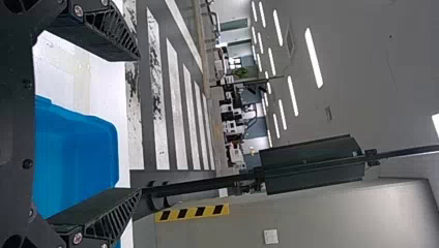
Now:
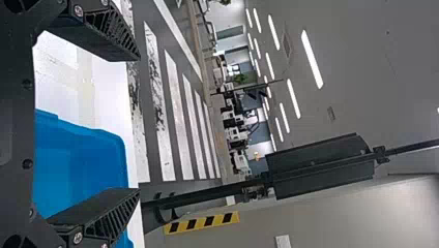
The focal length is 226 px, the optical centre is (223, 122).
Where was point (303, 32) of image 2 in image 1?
[307, 30]
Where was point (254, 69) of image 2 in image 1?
[255, 64]
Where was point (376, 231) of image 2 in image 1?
[361, 231]
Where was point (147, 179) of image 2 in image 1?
[141, 166]
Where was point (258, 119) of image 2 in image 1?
[256, 114]
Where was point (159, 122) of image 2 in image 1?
[157, 111]
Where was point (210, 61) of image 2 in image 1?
[212, 53]
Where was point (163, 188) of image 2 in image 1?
[156, 176]
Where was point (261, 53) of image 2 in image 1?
[264, 48]
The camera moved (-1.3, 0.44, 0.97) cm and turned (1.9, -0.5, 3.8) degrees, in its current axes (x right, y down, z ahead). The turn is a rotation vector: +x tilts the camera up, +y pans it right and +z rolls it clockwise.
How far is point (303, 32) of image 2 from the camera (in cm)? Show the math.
In image 1: (307, 30)
Lens distortion: small
Corrected for the turn = (307, 30) rotated by (-1.9, 0.5, -3.8) degrees = (302, 33)
Shift in x = 302 - 303 = -1 px, too small to triangulate
Depth ~ 476.2 cm
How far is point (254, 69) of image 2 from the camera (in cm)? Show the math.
In image 1: (255, 64)
Lens distortion: small
Corrected for the turn = (255, 64) rotated by (-1.9, 0.5, -3.8) degrees = (253, 70)
Shift in x = 253 - 254 = -1 px, too small to triangulate
Depth ~ 778.6 cm
